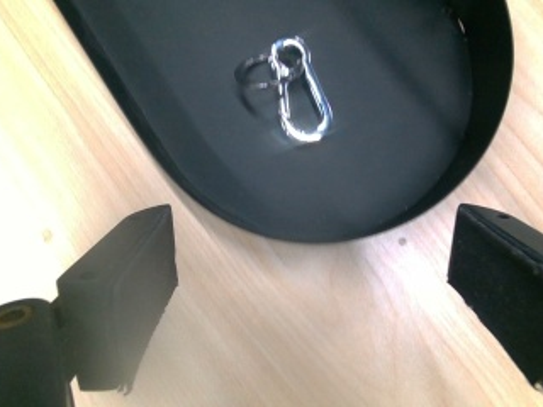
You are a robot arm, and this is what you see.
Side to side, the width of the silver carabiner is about 20 mm.
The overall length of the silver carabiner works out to 51 mm.
